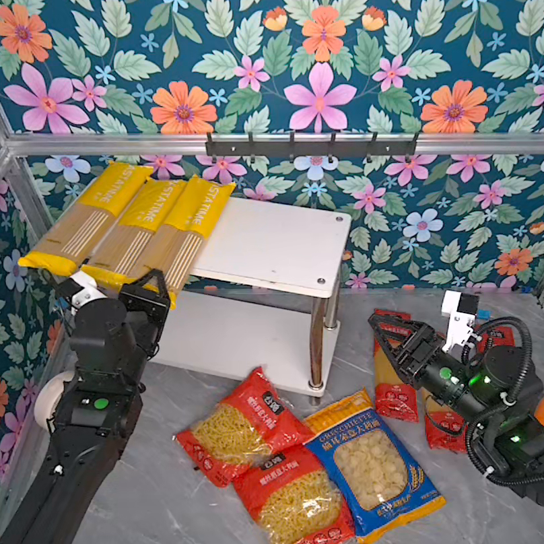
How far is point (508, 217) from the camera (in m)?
1.107
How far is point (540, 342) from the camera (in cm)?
111.4
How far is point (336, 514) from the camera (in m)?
0.832
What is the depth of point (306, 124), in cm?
93.6
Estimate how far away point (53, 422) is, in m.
0.540
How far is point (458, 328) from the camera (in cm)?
67.8
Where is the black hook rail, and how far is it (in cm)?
(406, 148), 93.7 cm
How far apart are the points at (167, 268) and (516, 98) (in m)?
0.697
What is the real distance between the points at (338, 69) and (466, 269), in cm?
58.7
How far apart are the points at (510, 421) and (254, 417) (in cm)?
49.2
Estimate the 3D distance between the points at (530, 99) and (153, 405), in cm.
93.5
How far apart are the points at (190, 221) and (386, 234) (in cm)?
51.2
